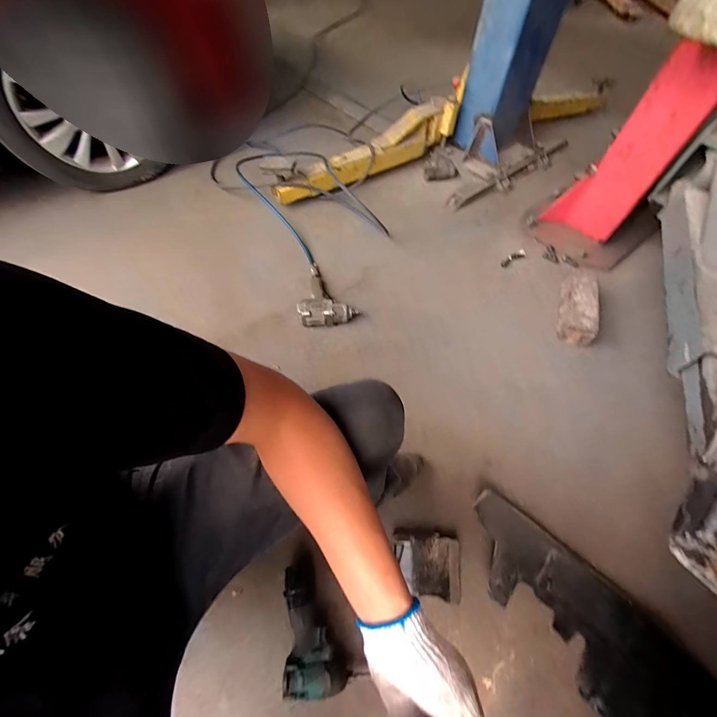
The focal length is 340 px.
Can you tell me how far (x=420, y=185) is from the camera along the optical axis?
57.67 inches

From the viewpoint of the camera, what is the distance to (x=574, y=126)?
1.793 m

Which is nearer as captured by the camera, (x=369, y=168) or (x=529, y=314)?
(x=529, y=314)

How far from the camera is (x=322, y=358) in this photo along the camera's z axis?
40.08 inches

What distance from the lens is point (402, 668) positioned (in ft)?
0.945

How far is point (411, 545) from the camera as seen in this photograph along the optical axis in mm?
719

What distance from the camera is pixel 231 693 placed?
61.7 cm

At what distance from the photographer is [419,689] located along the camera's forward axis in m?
0.279

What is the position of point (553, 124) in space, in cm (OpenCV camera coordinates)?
(101.5, -121.7, 177.8)

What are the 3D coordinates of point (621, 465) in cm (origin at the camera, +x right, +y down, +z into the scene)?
(67.7, 27.6, 88.1)

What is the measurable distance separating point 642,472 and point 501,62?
1447 mm

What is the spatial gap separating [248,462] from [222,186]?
142.0cm

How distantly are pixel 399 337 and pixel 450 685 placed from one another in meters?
0.846

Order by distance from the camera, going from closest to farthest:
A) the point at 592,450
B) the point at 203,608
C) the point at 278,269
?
the point at 203,608
the point at 592,450
the point at 278,269

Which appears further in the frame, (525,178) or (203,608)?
(525,178)

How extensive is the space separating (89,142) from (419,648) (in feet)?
5.826

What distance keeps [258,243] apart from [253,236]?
1.54 inches

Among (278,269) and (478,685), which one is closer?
(478,685)

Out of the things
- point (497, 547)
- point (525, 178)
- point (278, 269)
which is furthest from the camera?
point (525, 178)

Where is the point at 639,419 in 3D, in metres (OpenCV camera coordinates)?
(0.790, 0.171, 0.960)

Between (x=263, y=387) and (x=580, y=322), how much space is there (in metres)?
1.014

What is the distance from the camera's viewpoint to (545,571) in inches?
28.24

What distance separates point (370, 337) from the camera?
1048 mm
